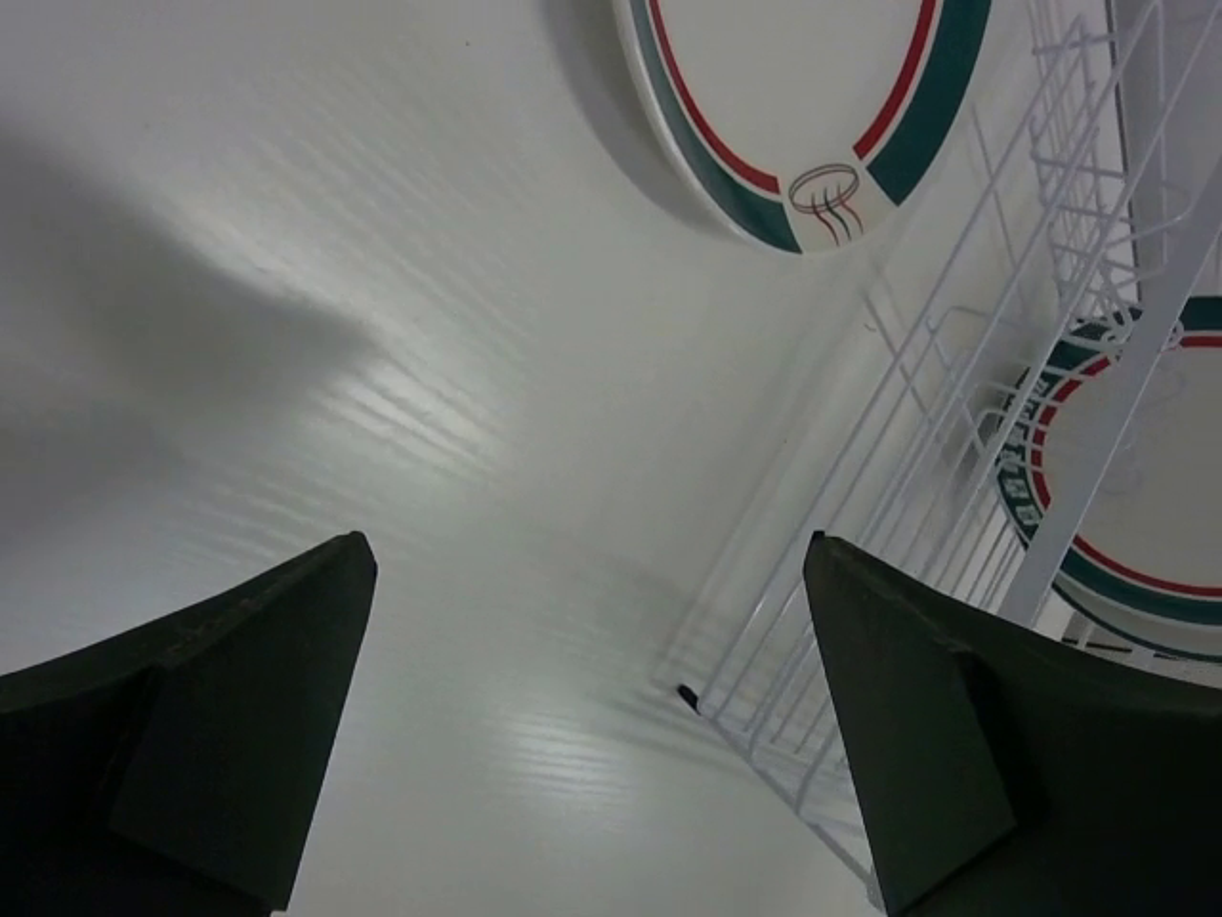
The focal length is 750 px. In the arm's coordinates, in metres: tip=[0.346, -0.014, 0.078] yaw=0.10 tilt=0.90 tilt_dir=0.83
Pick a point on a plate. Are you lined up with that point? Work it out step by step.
Plate: at (804, 113)
Spot straight below the gripper: (409, 470)
Error right in the image ≈ 0.155 m
Error up in the image ≈ 0.098 m
Image right, in the arm's axes = (cos(yaw), sin(yaw)) = (cos(0.10), sin(0.10)) = (0.995, 0.100)
Image up, in the arm's axes = (-sin(yaw), cos(yaw)) = (-0.100, 0.995)
Move = error right · image right + error up · image up = 0.155 · (0.995, 0.100) + 0.098 · (-0.100, 0.995) = (0.144, 0.113) m
Goal = tip + move = (0.346, -0.014) + (0.144, 0.113) = (0.490, 0.099) m
Length of the move = √(0.144² + 0.113²) = 0.183 m
Lined up (within 0.02 m)? 0.183 ≥ 0.02, so no
